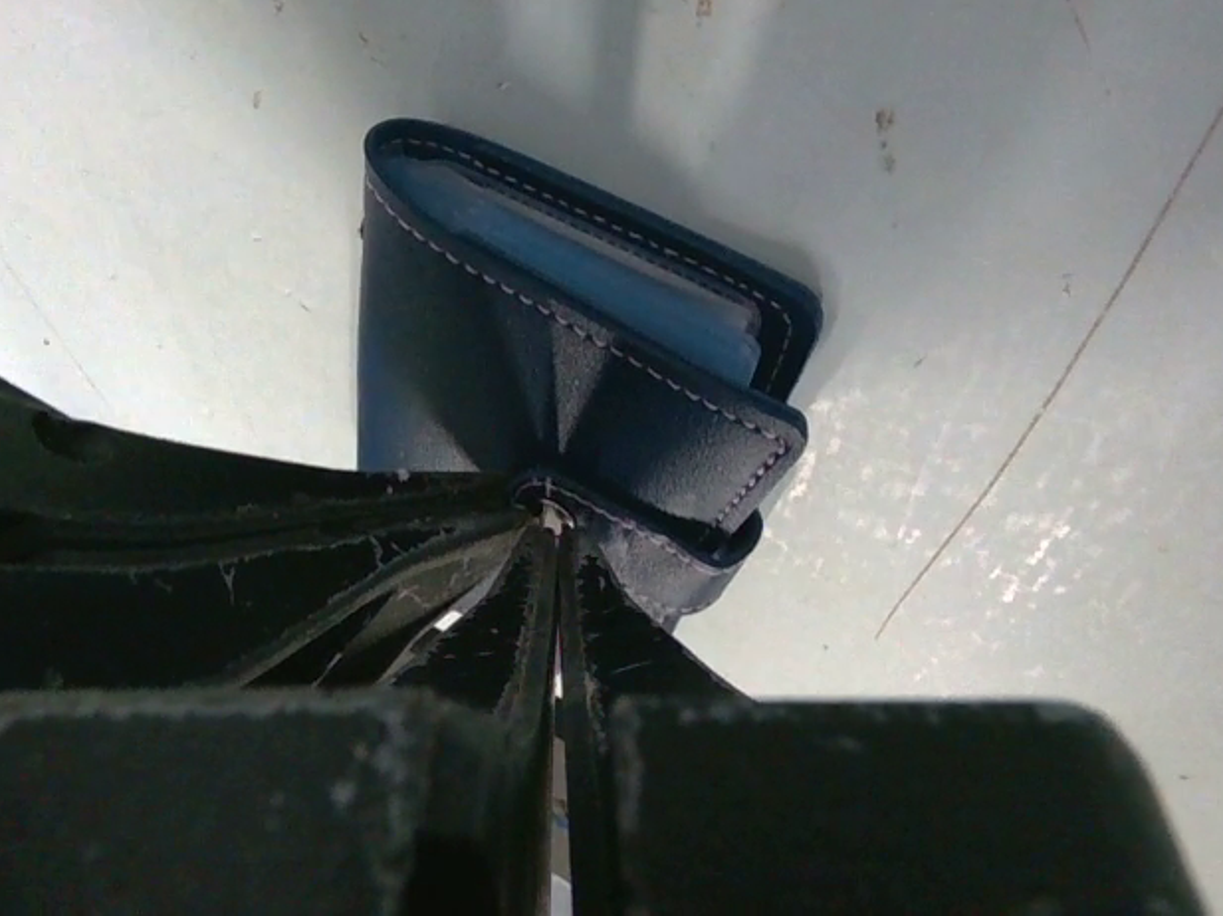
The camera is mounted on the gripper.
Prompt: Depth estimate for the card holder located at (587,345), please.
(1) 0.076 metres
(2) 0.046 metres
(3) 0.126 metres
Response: 3

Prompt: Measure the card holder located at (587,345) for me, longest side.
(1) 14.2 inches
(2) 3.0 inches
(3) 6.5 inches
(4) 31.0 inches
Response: 2

